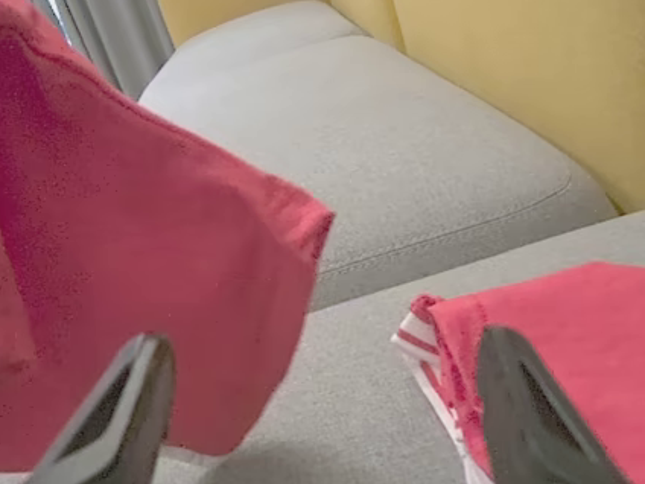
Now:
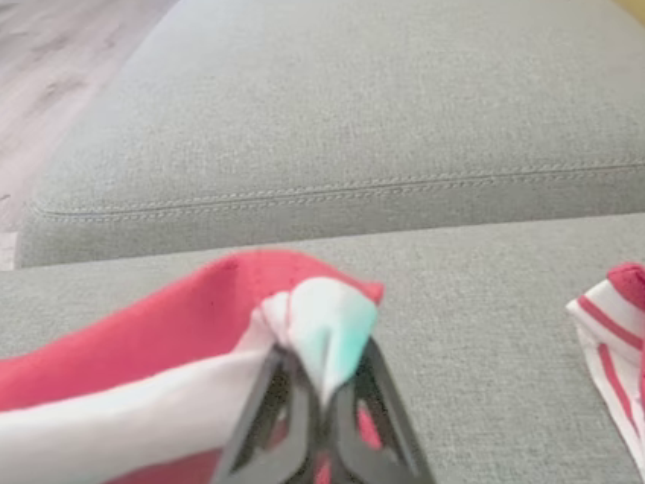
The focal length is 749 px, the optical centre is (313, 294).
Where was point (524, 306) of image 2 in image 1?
[377, 350]
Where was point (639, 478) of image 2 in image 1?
[455, 452]
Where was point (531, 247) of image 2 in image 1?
[388, 304]
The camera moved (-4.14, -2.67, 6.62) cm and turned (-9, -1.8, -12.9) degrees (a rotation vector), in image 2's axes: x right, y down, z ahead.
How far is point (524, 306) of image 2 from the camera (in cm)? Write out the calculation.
Match in image 1: (377, 350)
Lens distortion: small
Without the rotation = (377, 350) rotated by (9, 1.8, 12.9) degrees = (400, 249)
Disparity in x = 400 - 524 = -124 px
Pixels from centre = 400 - 313 = 87 px
Depth = (focal length * move right - pixels from centre * move ahead) / disparity = (749 * (-4.14) - 87 * 6.62) / (-124) = (-3100.86 - 575.94) / (-124) = -3676.8 / (-124) = 29.7 cm
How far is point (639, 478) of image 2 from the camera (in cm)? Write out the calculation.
Match in image 1: (455, 452)
Lens distortion: small
Without the rotation = (455, 452) rotated by (9, 1.8, 12.9) degrees = (451, 363)
Disparity in x = 451 - 639 = -188 px
Pixels from centre = 451 - 313 = 138 px
Depth = (focal length * move right - pixels from centre * move ahead) / disparity = (749 * (-4.14) - 138 * 6.62) / (-188) = (-3100.86 - 913.56) / (-188) = -4014.42 / (-188) = 21.4 cm
